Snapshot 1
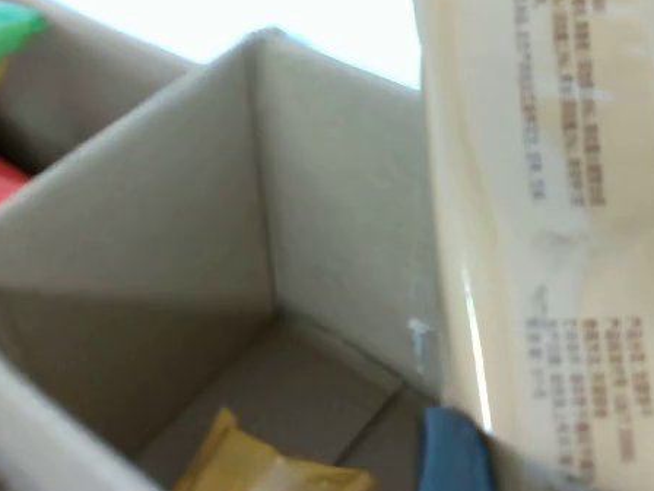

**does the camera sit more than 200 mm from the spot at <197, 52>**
yes

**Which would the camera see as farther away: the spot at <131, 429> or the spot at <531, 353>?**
the spot at <131, 429>

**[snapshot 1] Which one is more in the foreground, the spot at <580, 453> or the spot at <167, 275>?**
the spot at <580, 453>

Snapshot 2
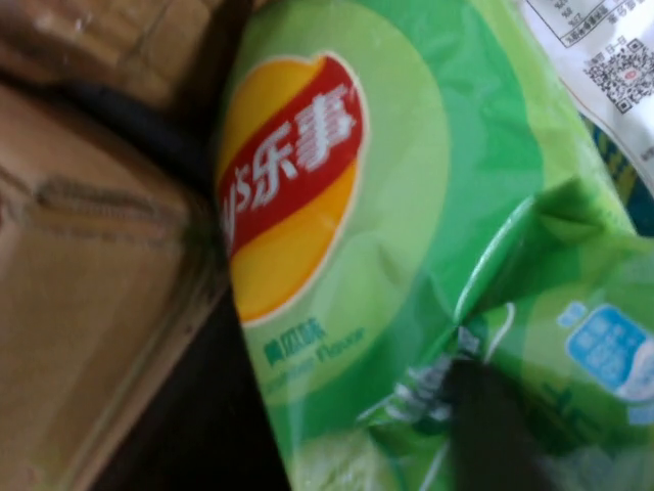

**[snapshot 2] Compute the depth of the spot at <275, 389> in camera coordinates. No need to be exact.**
about 128 mm

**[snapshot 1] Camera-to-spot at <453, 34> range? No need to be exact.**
about 140 mm

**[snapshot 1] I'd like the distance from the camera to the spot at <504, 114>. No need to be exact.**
about 137 mm

